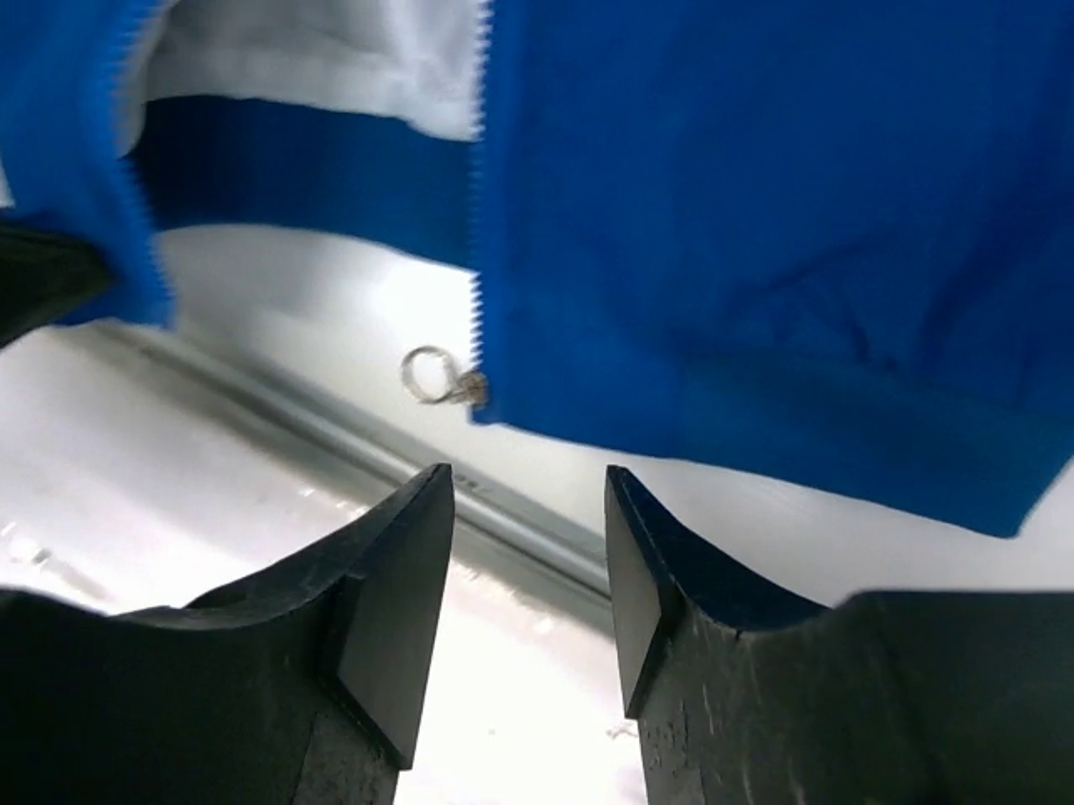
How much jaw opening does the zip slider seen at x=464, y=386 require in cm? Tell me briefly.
About 1.9 cm across.

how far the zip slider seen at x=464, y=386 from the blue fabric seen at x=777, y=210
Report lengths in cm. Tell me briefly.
Best guess: 11.6 cm.

